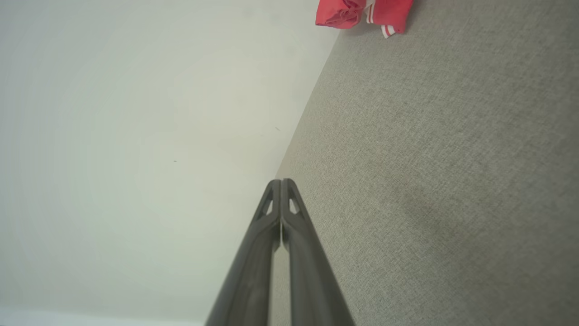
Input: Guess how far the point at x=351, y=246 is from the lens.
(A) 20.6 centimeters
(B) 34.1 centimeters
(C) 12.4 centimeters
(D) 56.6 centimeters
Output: (A) 20.6 centimeters
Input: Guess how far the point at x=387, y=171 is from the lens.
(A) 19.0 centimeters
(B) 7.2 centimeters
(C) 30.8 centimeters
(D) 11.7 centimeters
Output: (A) 19.0 centimeters
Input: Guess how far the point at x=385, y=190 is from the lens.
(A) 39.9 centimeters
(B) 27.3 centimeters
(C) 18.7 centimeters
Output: (C) 18.7 centimeters
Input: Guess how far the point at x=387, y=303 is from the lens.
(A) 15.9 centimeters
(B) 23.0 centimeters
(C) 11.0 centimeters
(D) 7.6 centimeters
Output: (A) 15.9 centimeters
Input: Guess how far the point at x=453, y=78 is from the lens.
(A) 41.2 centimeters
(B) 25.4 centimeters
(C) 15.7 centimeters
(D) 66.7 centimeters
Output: (C) 15.7 centimeters
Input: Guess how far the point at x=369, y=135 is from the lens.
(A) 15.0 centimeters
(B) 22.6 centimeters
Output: (B) 22.6 centimeters
